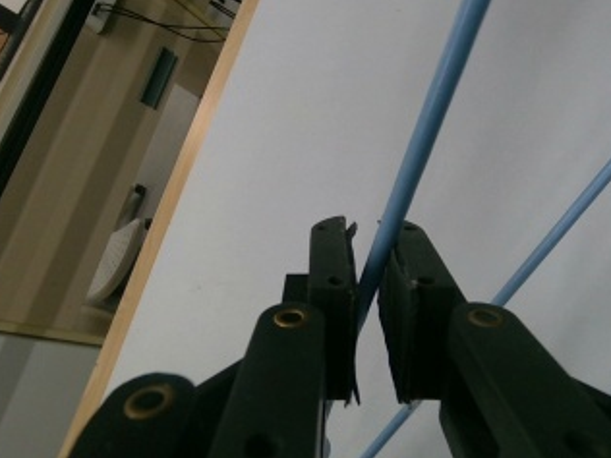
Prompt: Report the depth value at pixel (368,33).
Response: 31.1 cm or so.

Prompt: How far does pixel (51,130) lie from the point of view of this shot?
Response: It's about 124.7 cm away.

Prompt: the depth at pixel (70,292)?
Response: 131.4 cm from the camera.

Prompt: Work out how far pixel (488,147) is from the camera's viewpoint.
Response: Roughly 20.9 cm.

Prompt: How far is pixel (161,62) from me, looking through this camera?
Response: Looks like 144.5 cm.

